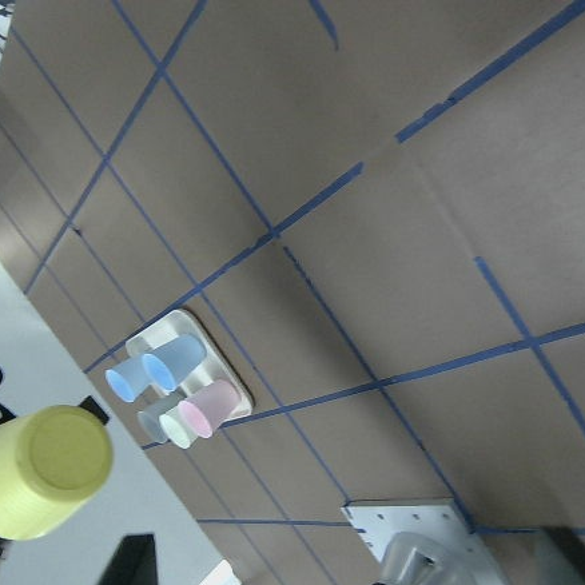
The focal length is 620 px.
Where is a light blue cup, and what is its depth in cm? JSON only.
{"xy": [167, 363], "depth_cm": 101.3}
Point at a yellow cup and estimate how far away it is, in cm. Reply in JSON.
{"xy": [31, 470], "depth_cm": 42.1}
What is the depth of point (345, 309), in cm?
77.5
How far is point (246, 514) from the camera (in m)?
1.350
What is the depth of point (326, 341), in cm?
83.6
